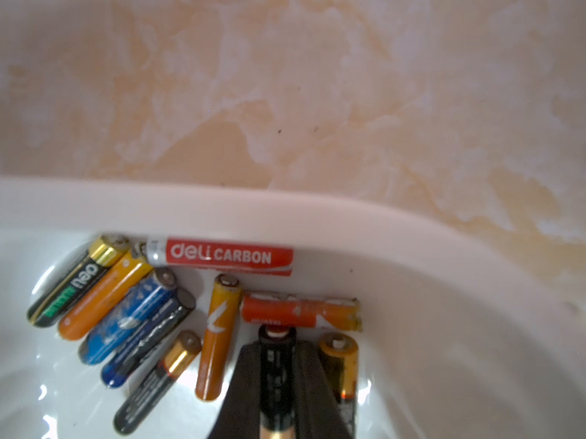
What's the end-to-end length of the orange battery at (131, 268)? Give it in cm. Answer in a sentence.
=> Taking its longest dimension, the orange battery at (131, 268) measures about 4.3 cm.
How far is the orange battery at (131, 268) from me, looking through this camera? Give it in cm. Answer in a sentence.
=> Relative to the camera, the orange battery at (131, 268) sits at a depth of 8.8 cm.
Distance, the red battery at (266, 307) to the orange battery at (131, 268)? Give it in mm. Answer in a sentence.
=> The 3D distance between the red battery at (266, 307) and the orange battery at (131, 268) comes to 49 mm.
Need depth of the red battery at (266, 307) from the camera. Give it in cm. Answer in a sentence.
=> The red battery at (266, 307) is at a depth of 8.8 cm.
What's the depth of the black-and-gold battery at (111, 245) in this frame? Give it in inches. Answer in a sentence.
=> The camera is separated from the black-and-gold battery at (111, 245) by 3.4 in.
